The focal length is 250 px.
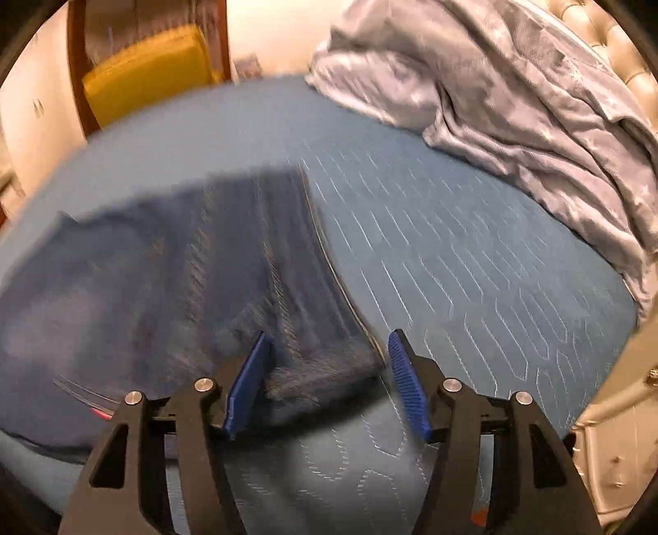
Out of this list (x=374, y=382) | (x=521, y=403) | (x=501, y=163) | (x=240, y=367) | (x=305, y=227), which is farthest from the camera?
(x=501, y=163)

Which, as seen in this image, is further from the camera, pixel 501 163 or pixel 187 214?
pixel 501 163

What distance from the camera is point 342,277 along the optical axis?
0.584 feet

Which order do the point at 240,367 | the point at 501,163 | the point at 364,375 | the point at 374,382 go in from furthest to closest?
1. the point at 501,163
2. the point at 374,382
3. the point at 364,375
4. the point at 240,367

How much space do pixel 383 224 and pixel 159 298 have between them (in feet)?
0.61

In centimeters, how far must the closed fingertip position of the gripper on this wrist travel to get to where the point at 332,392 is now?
3.2

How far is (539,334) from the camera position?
14.2cm

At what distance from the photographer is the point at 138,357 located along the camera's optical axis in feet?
0.35

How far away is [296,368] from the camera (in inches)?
4.13

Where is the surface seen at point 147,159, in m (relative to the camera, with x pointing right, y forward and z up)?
(-0.353, 0.352, 0.217)

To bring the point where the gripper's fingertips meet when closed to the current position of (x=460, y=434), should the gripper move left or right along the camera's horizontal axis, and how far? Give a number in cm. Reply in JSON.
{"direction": "right", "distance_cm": 3.4}

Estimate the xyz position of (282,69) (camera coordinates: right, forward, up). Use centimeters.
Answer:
(-40.4, 156.0, 168.1)

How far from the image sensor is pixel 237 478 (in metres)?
0.09

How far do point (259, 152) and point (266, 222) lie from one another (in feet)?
0.71

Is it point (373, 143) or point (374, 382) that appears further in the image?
point (373, 143)

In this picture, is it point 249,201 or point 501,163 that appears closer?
point 249,201

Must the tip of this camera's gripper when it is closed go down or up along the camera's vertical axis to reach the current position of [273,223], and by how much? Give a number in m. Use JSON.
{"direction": "up", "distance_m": 0.069}

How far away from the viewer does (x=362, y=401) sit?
0.403ft

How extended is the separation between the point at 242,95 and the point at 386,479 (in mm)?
1013

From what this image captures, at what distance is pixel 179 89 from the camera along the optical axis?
1004mm

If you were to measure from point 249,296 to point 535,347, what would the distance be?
20.4cm

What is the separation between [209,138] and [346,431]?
49.1 cm

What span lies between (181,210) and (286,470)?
0.19 m

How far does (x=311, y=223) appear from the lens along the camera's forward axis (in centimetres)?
16.3

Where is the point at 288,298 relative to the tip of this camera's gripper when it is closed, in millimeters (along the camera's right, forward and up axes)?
(-23, 2, 22)

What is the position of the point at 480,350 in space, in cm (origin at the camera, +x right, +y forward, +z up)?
(9.9, 14.0, -5.2)

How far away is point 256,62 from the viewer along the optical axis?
1.38 m
